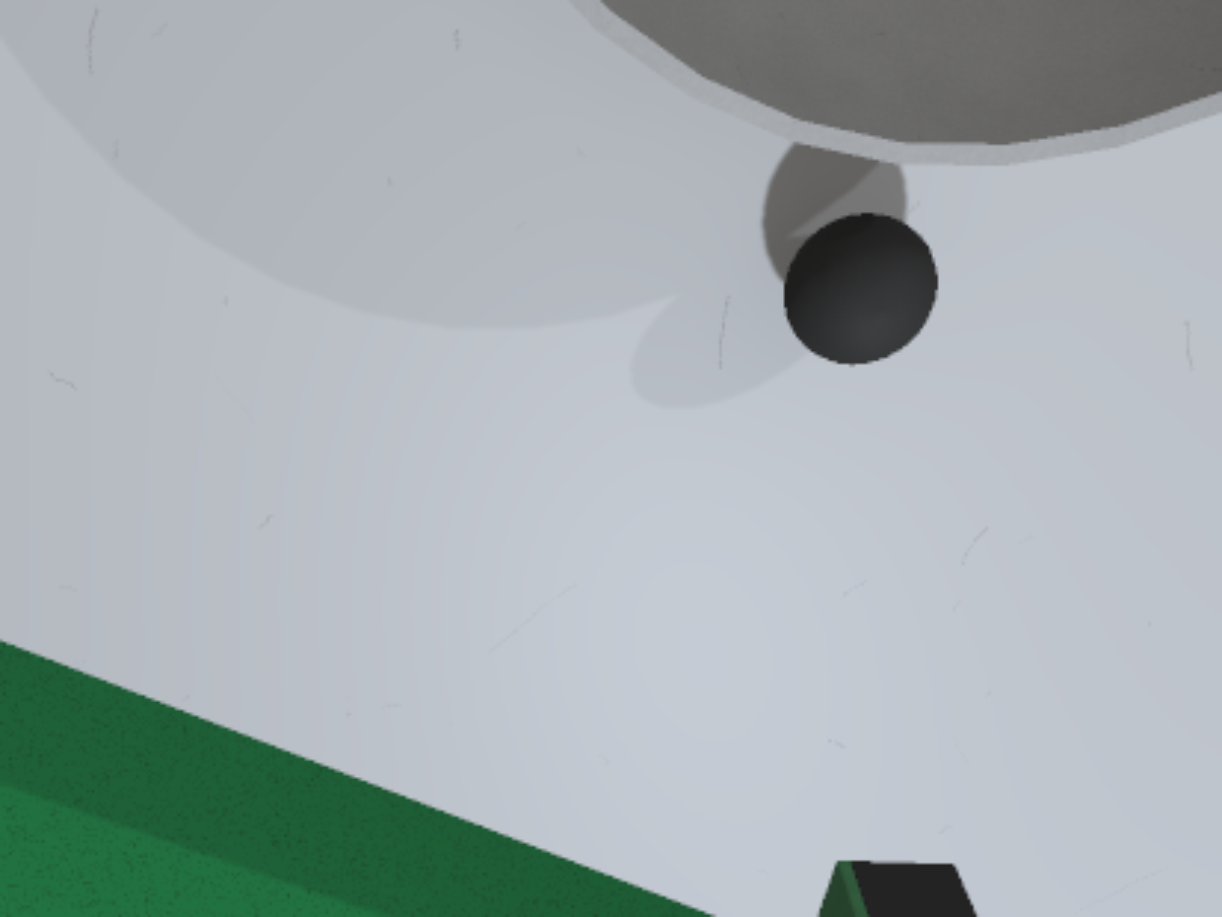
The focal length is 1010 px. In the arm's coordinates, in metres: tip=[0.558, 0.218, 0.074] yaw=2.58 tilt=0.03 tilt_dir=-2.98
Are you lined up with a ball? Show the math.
Ball: at (859, 288)
Where the gripper would land: (399, 297)
Error right in the image ≈ 0.088 m
Error up in the image ≈ 0.014 m
Image right, in the arm's axes = (cos(yaw), sin(yaw)) = (cos(2.58), sin(2.58)) = (-0.846, 0.533)
Image up, in the arm's axes = (-sin(yaw), cos(yaw)) = (-0.533, -0.846)
Move = error right * image right + error up * image up = 0.088 * (-0.846, 0.533) + 0.014 * (-0.533, -0.846) = (-0.082, 0.035) m
Target = tip + move = (0.558, 0.218) + (-0.082, 0.035) = (0.476, 0.253) m
Length of the move = sqrt((-0.082)^2 + 0.035^2) = 0.089 m
Lined up (within 0.02 m)? 0.089 >= 0.02, so no
